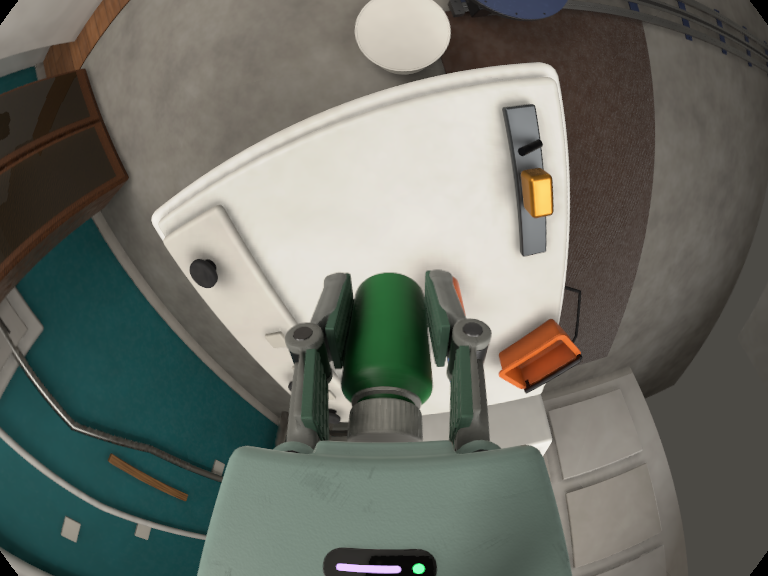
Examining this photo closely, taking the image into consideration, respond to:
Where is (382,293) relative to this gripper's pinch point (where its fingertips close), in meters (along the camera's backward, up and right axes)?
(0.001, 0.007, -0.003)

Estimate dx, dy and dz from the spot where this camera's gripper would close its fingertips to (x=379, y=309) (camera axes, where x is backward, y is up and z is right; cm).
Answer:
(0.9, 0.0, -0.4)

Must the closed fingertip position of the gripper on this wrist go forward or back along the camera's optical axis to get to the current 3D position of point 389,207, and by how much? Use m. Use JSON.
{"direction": "forward", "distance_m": 0.203}

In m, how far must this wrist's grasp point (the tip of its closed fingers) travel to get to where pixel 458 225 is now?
0.248

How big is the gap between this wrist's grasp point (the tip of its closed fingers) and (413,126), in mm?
234

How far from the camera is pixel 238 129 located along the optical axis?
1017 mm

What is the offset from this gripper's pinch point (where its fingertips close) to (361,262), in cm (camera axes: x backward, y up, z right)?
(-25.8, 4.5, -3.4)

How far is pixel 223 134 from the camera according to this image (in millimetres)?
1027

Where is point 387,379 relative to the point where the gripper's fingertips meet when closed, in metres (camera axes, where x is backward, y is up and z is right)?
(0.034, -0.025, -0.001)

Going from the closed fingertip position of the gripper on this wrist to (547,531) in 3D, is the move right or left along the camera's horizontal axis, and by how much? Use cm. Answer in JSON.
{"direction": "right", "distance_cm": 2.8}

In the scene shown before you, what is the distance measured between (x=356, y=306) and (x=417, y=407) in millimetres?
60

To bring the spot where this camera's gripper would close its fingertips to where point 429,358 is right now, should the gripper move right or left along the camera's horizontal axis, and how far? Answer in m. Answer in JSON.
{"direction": "right", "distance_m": 0.018}

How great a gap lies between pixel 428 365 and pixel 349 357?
0.109 ft

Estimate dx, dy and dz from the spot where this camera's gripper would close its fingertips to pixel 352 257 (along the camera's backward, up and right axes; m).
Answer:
(-0.254, 0.052, -0.046)

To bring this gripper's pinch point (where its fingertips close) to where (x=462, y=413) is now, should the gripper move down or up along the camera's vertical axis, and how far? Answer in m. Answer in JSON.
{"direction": "down", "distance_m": 0.026}

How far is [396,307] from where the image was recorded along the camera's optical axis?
0.127 meters

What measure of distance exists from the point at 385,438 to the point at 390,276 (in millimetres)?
81

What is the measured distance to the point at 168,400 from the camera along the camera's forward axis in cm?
164.6

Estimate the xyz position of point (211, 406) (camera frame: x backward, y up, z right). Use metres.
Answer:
(-2.061, -1.079, -1.570)

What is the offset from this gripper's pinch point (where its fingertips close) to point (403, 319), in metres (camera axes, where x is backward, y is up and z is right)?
(0.013, -0.005, 0.006)
